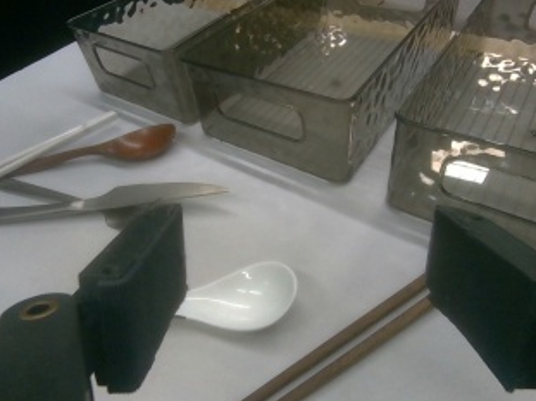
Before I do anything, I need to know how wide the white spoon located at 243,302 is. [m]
Roughly 0.035 m.
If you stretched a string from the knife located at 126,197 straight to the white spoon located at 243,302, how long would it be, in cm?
I'd say 13.0 cm.
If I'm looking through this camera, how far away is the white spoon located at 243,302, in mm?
234 mm, roughly.
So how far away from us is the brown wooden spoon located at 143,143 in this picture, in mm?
Somewhere near 329 mm.
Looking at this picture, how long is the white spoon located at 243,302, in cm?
6.4 cm or so.
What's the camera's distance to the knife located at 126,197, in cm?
It's 29.1 cm away.
